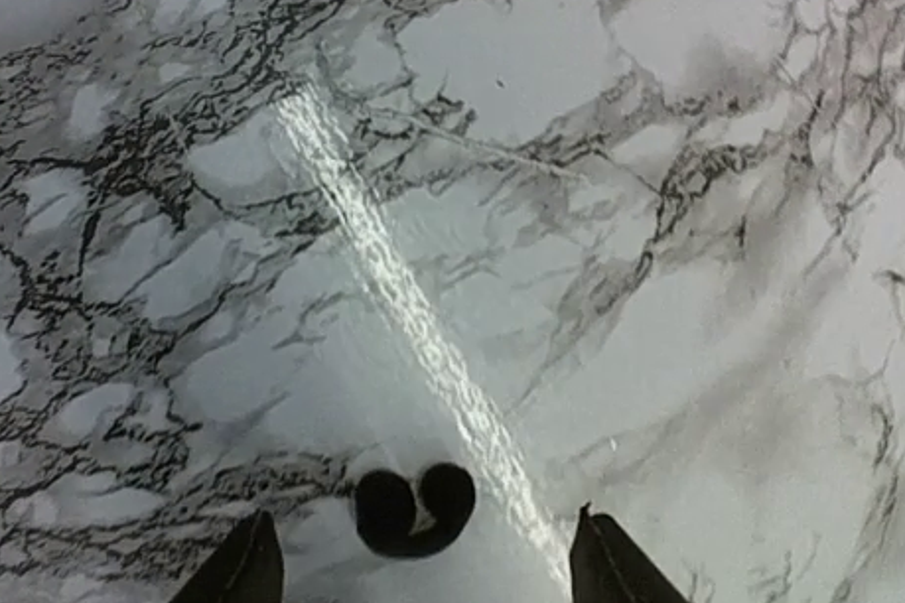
The along-axis distance from the fingertips to the black earbud works out to three centimetres.
